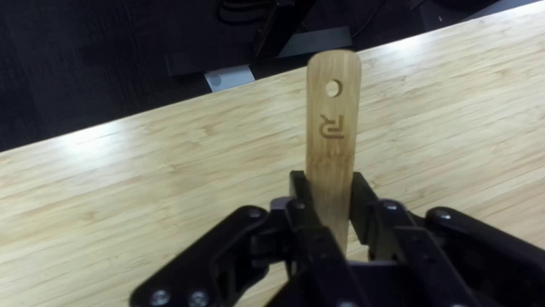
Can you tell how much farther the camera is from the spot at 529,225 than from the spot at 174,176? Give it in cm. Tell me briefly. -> 5.6 cm behind.
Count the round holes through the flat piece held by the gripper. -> There is one round hole.
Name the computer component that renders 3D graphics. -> The GPU, or graphics card.
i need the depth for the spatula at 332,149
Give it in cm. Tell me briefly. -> Estimated at 14.8 cm.
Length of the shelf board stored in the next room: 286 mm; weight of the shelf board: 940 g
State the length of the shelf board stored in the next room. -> 286 mm
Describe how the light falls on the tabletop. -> Bright, with glare near the table's edge.
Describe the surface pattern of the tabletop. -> The tabletop has a light wood grain with fine streaks running along it.
